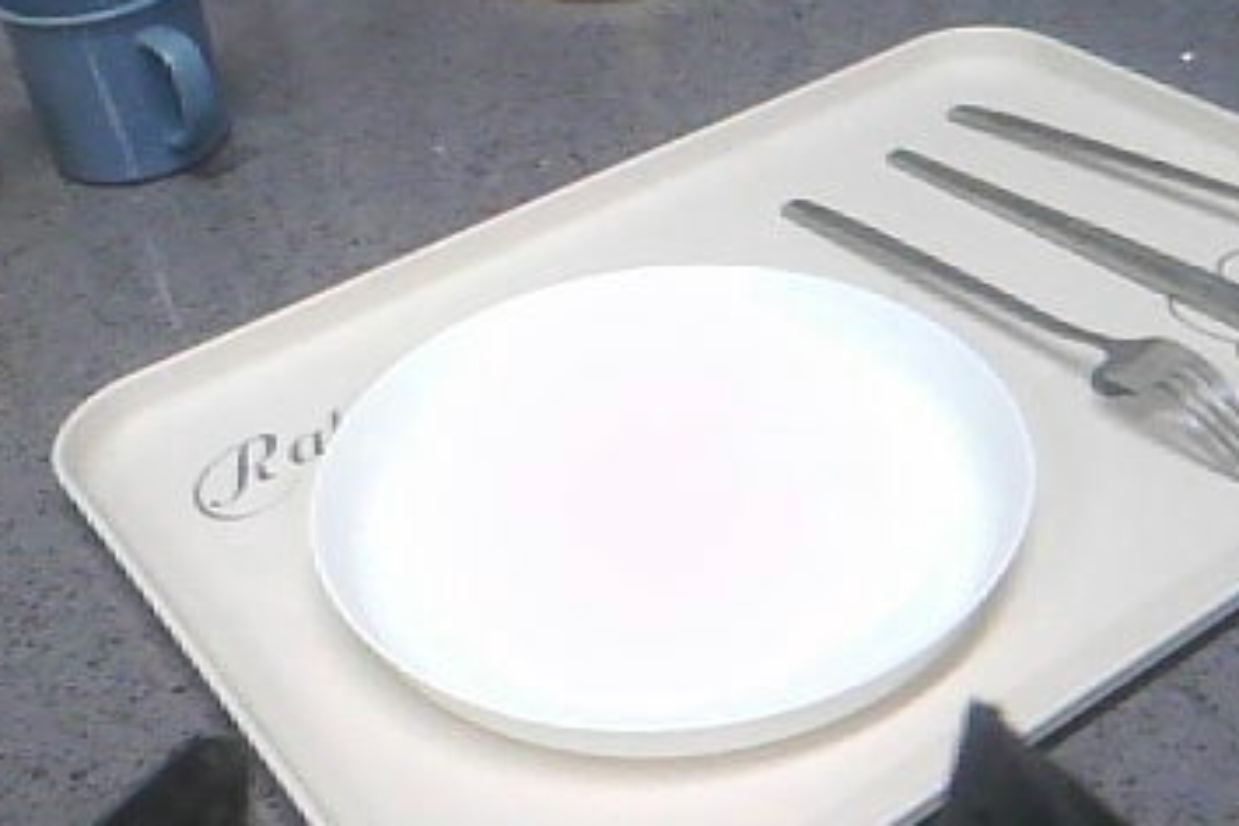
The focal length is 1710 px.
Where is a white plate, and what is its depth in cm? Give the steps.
Location: (663, 509)
Endpoints: (316, 511), (1027, 511)
Span in the image = 1027 - 316 = 711 px
True span: about 17.9 cm
Distance = focal length * true span / span in the image = 1710 * 17.9 / 711 = 43.1 cm
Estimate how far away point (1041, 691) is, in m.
0.388
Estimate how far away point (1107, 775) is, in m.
0.374
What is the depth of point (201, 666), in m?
0.410
